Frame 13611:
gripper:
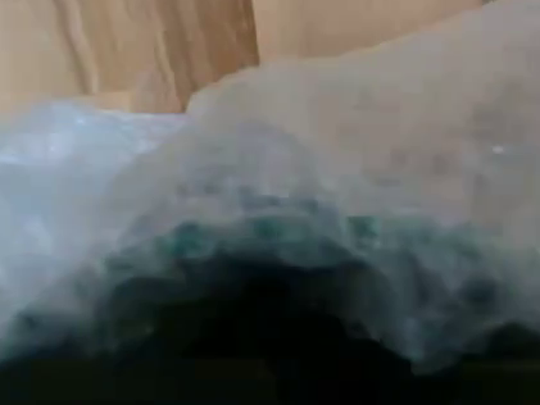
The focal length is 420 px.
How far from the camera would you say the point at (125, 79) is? Roughly 4.5 in
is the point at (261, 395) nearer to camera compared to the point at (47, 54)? Yes
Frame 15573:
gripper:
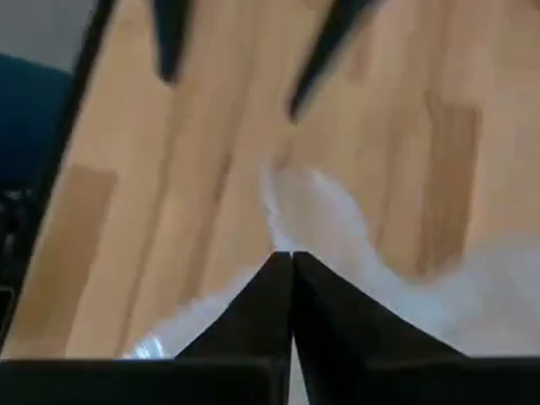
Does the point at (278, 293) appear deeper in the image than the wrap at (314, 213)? No
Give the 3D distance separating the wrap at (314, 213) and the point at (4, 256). Roughly 9.5 in
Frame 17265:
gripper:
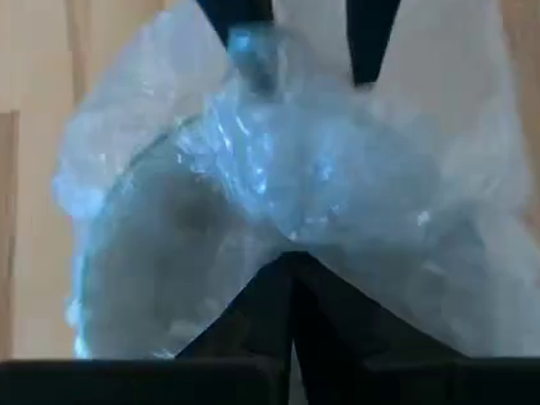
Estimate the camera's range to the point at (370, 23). Roughly 2.8 in
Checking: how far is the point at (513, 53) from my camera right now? Roughly 7.5 in
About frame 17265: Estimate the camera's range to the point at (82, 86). Roughly 8.9 in
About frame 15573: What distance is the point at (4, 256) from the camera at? Roughly 12.3 in
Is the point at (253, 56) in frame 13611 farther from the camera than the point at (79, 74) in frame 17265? No
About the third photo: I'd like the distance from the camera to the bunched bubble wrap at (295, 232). Roughly 4.0 in
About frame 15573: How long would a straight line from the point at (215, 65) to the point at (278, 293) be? Roughly 12.4 in
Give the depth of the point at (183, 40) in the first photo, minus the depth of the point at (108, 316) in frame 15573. -7.7 in
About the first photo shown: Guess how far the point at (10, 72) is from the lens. Roughly 4.4 in
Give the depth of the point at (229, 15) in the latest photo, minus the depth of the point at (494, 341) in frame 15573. -8.5 in
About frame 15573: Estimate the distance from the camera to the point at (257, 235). Roughly 12.5 in
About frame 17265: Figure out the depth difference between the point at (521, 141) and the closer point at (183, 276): Roughly 3.0 in
